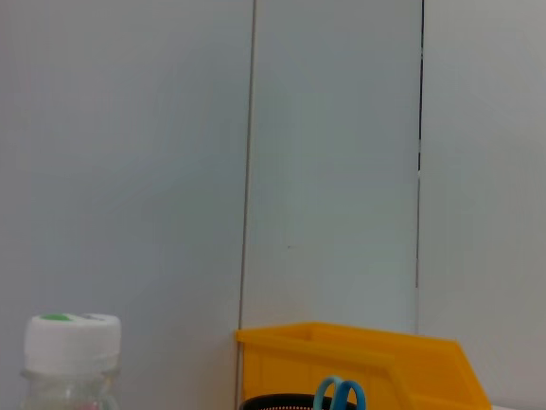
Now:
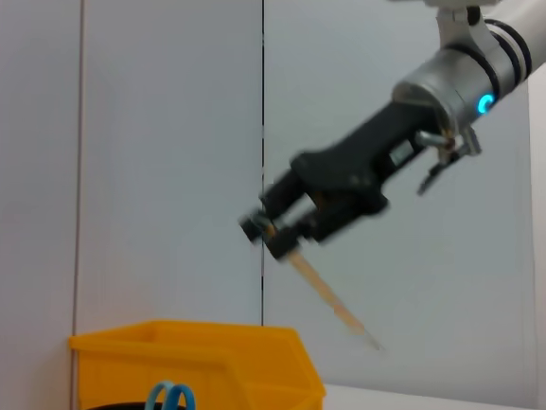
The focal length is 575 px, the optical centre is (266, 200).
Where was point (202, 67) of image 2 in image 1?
[360, 75]
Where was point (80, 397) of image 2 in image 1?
[245, 387]
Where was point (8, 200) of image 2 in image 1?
[189, 200]
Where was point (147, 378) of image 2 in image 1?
[308, 375]
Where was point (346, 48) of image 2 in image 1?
[514, 49]
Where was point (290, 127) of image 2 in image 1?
[449, 133]
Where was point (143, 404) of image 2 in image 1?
[311, 397]
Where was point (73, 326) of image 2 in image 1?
[239, 320]
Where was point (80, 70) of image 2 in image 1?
[251, 82]
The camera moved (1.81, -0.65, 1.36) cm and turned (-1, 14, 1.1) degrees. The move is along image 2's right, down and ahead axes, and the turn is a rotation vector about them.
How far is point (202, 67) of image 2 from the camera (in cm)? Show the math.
Match in image 1: (360, 75)
Lens distortion: small
Without the rotation = (360, 75) rotated by (1, -14, -1.1) degrees = (216, 65)
Shift in x = 216 − 202 = 14 px
Pixels from centre = 216 − 266 = -50 px
Depth = (focal length × move right − pixels from centre × move ahead) ÷ shift = (575 × 1.81 − (-50) × 1.36) ÷ 14 = (1040.75 − (-68)) ÷ 14 = 1108.75 ÷ 14 = 79.2 cm
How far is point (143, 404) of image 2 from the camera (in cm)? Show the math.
Match in image 1: (311, 397)
Lens distortion: small
Without the rotation = (311, 397) rotated by (1, -14, -1.1) degrees = (173, 388)
Shift in x = 173 − 143 = 30 px
Pixels from centre = 173 − 266 = -93 px
Depth = (focal length × move right − pixels from centre × move ahead) ÷ shift = (575 × 1.81 − (-93) × 1.36) ÷ 30 = (1040.75 − (-126.48)) ÷ 30 = 1167.23 ÷ 30 = 38.9 cm
